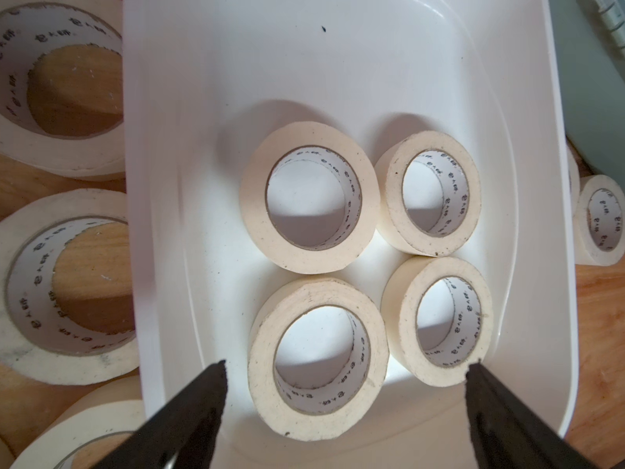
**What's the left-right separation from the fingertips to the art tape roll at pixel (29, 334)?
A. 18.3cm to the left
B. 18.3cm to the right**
A

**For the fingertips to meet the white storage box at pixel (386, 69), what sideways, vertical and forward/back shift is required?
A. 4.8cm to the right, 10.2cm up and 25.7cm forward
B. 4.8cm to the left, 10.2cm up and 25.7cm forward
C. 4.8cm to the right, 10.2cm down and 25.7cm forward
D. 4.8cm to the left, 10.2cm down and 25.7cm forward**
A

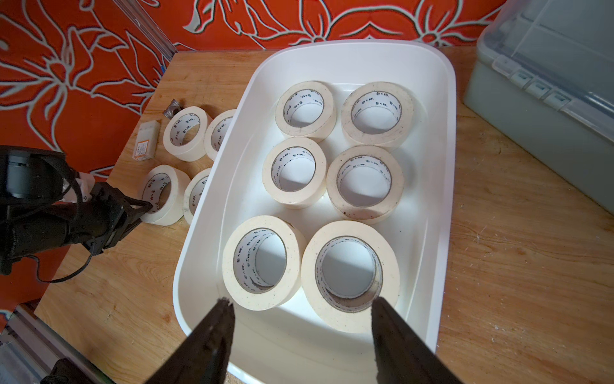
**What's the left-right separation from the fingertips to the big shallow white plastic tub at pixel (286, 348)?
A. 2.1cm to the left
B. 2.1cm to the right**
A

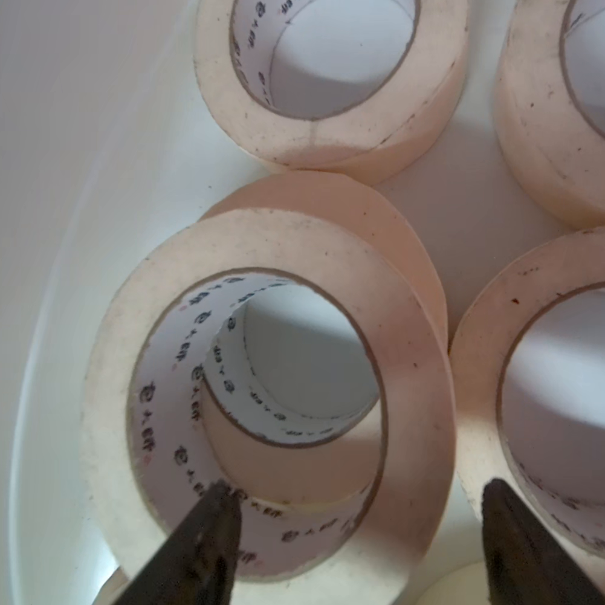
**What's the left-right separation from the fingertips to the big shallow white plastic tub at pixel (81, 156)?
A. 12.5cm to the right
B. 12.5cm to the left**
B

